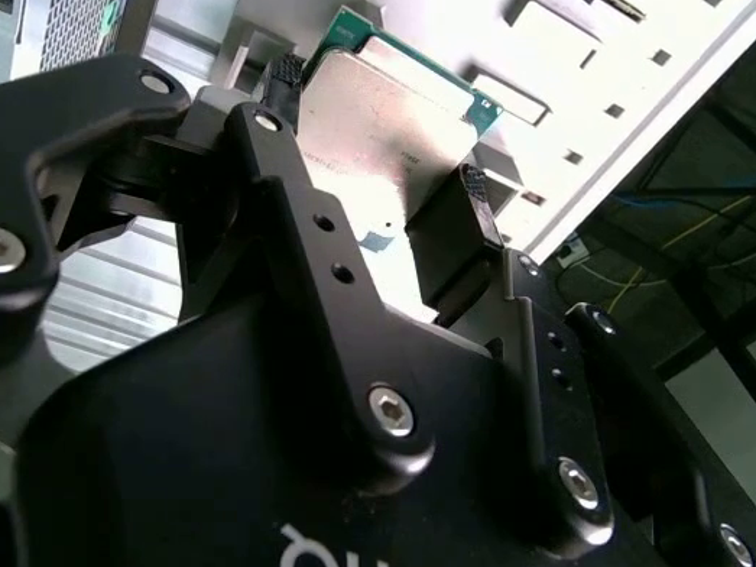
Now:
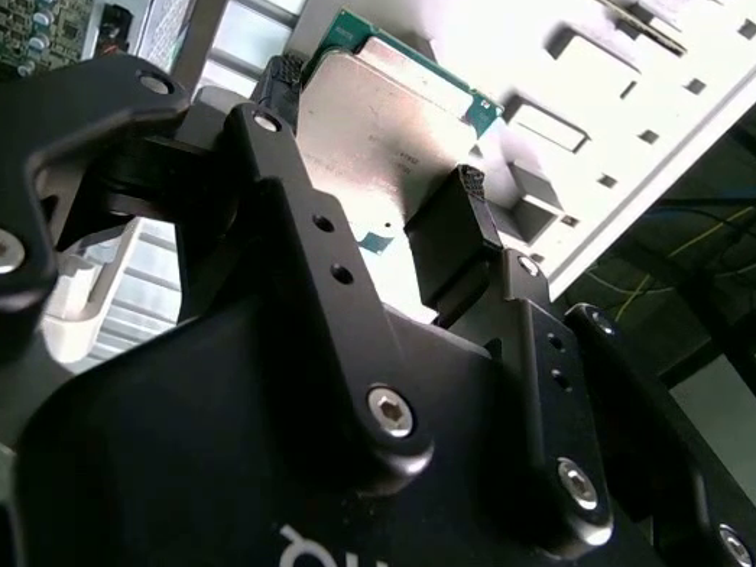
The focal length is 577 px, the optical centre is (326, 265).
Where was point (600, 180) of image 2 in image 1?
[566, 156]
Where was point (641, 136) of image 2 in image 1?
[606, 111]
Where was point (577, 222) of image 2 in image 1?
[543, 200]
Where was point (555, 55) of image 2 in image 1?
[510, 22]
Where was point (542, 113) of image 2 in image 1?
[501, 84]
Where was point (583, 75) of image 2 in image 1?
[540, 43]
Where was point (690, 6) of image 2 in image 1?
out of view
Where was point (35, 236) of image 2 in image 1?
on the gripper
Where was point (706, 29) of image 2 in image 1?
out of view
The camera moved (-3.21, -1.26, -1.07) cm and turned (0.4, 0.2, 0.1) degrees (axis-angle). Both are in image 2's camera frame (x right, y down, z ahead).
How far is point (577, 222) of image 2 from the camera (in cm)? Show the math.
In image 1: (543, 200)
Lens distortion: small
Corrected for the turn = (543, 200) rotated by (-0.4, -0.2, -0.1) degrees = (540, 204)
Parallax in x = 540 − 577 = -37 px
Pixels from centre = 540 − 326 = 214 px
Depth = (focal length × move right − pixels from centre × move ahead) / parallax = (577 × (-3.21) − 214 × (-1.07)) / (-37) = (-1852.17 − (-228.98)) / (-37) = -1623.19 / (-37) = 43.9 cm
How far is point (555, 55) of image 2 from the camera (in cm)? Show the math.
In image 1: (510, 22)
Lens distortion: small
Corrected for the turn = (510, 22) rotated by (-0.4, -0.2, -0.1) degrees = (507, 27)
Parallax in x = 507 − 555 = -48 px
Pixels from centre = 507 − 326 = 181 px
Depth = (focal length × move right − pixels from centre × move ahead) / parallax = (577 × (-3.21) − 181 × (-1.07)) / (-48) = (-1852.17 − (-193.67)) / (-48) = -1658.5 / (-48) = 34.6 cm
